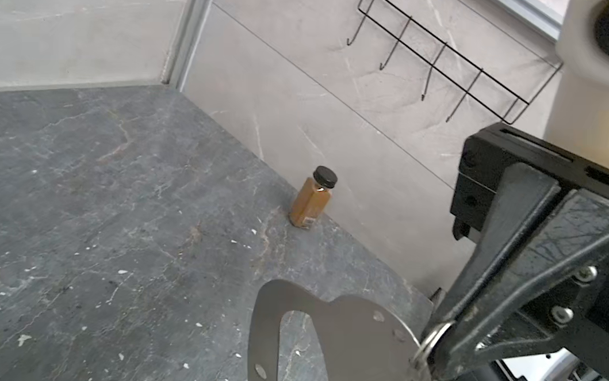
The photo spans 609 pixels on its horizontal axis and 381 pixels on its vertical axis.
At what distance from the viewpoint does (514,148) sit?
152 millimetres

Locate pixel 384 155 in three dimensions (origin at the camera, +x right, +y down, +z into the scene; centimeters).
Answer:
(16.3, -6.5, 75.8)

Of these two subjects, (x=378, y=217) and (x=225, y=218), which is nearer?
(x=225, y=218)

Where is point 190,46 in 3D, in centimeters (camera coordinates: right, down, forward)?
(-24.2, -29.2, 88.9)

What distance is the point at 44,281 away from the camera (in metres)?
0.428

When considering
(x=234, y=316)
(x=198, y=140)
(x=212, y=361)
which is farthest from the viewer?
(x=198, y=140)

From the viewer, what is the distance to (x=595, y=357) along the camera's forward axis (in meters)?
0.142

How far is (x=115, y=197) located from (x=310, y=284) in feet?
0.969

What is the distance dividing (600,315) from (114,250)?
0.493m

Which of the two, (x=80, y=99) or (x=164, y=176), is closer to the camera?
(x=164, y=176)

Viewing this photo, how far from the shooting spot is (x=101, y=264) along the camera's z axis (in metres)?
0.472

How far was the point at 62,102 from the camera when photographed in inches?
26.12

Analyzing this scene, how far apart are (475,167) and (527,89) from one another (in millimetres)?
549

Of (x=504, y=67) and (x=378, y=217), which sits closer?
(x=504, y=67)

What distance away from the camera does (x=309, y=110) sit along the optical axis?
2.669 ft

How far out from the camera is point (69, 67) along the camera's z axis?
0.719 metres

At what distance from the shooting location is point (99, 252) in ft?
1.587

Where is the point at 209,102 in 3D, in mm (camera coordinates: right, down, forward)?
(-209, -187, 919)

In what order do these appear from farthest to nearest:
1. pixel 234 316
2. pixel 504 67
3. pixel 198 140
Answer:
pixel 198 140
pixel 504 67
pixel 234 316

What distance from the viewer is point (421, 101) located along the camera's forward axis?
2.285ft

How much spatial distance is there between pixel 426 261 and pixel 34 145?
66.9 centimetres

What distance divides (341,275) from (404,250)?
0.649 ft

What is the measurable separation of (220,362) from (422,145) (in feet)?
1.621
